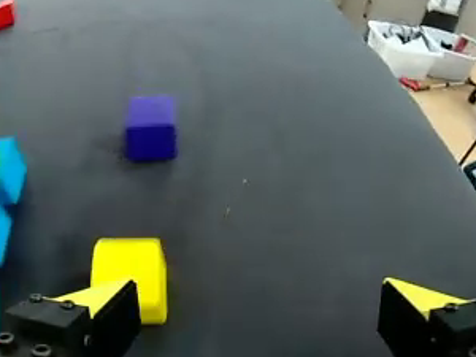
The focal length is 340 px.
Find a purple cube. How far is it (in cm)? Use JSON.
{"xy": [153, 113], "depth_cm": 19.9}
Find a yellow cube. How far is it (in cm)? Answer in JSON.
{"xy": [121, 261], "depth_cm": 13.6}
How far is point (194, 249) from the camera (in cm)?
17.7
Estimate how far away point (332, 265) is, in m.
0.180
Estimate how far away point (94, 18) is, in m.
0.338
